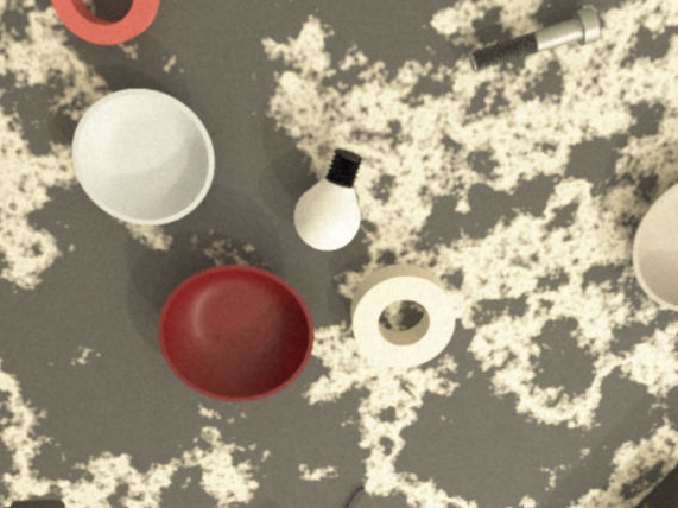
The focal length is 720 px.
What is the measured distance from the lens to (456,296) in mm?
453

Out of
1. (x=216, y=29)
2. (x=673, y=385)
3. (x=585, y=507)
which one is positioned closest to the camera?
(x=216, y=29)

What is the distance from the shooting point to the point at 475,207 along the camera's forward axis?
1.412ft

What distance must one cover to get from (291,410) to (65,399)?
0.481ft

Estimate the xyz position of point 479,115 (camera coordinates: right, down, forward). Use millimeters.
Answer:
(80, -79, 409)

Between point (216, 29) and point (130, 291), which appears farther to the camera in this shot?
point (130, 291)

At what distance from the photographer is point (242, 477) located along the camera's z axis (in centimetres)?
49.8

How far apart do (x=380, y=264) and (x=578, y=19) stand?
6.93 inches

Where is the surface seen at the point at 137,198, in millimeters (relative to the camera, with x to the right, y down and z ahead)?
(-115, -32, 410)

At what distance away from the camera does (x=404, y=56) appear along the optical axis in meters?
0.39

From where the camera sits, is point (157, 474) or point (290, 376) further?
point (157, 474)

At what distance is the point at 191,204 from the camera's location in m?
0.40

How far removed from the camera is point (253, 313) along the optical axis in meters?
0.45

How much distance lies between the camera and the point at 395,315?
1.495 ft

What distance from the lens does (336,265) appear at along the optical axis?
0.44m

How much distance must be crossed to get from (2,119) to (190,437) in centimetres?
23.3

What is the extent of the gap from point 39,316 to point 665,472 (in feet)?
1.44
